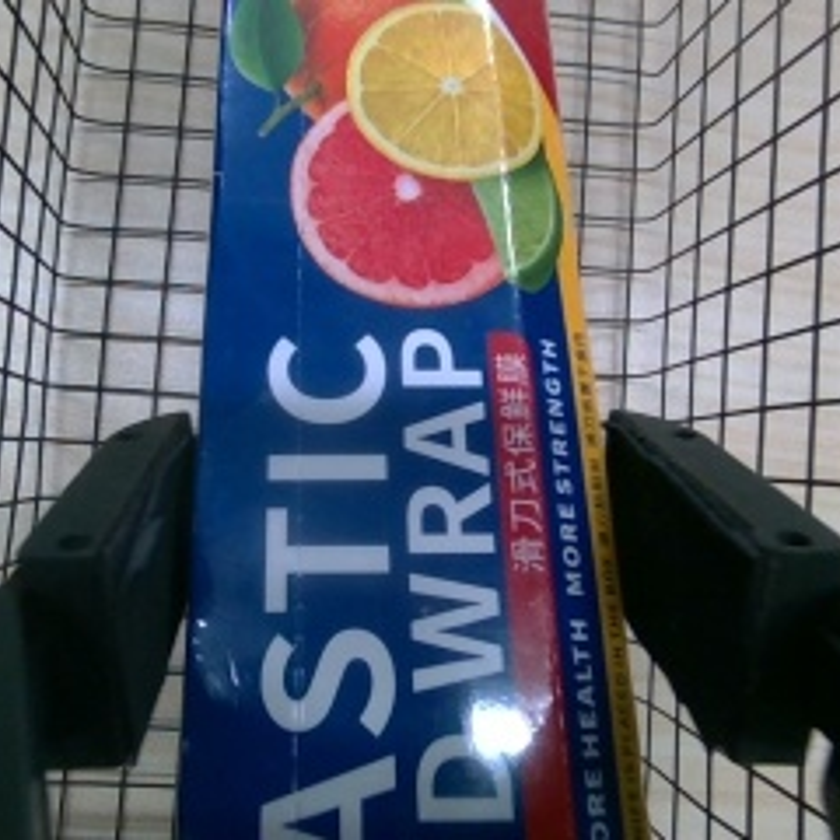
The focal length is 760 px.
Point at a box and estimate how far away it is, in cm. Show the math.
Position in the image: (393, 229)
Endpoints: (201, 420), (596, 420)
Apparent span = 596 - 201 = 395 px
Physical span: about 4.3 cm
Depth = focal length * physical span / apparent span = 760 * 4.3 / 395 = 8.3 cm
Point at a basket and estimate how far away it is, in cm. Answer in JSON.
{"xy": [43, 222], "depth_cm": 17.3}
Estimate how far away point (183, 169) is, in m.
0.18
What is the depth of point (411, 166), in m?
0.09
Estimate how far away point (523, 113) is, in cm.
9.2
